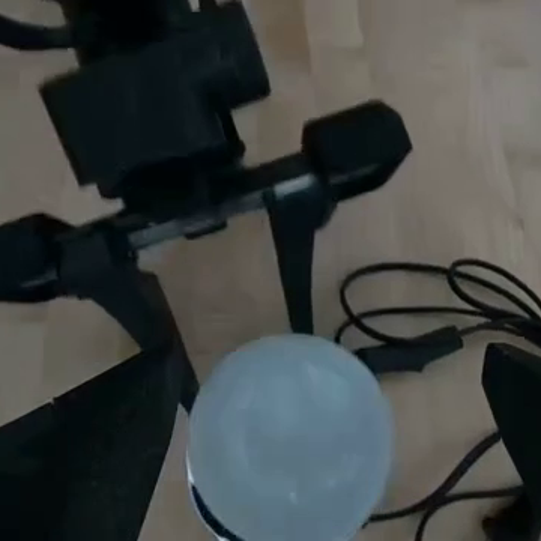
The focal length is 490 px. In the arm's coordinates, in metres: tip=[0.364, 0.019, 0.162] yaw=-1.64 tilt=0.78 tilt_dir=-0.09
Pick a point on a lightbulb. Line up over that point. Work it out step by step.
Lightbulb: at (284, 429)
Where the gripper would land: (323, 381)
Offset right in the image ≈ -0.011 m
Offset up in the image ≈ -0.013 m
Image right, in the arm's axes = (cos(yaw), sin(yaw)) = (cos(-1.64), sin(-1.64)) = (-0.069, -0.998)
Image up, in the arm's axes = (-sin(yaw), cos(yaw)) = (0.998, -0.069)
Move = offset right × image right + offset up × image up = -0.011 × (-0.069, -0.998) + (-0.013) × (0.998, -0.069) = (-0.012, 0.012) m
Goal = tip + move = (0.364, 0.019) + (-0.012, 0.012) = (0.352, 0.031) m
Distance to move = √((-0.012)² + 0.012²) = 0.017 m
Lined up before the move (within 0.02 m)? 0.017 < 0.02, so yes
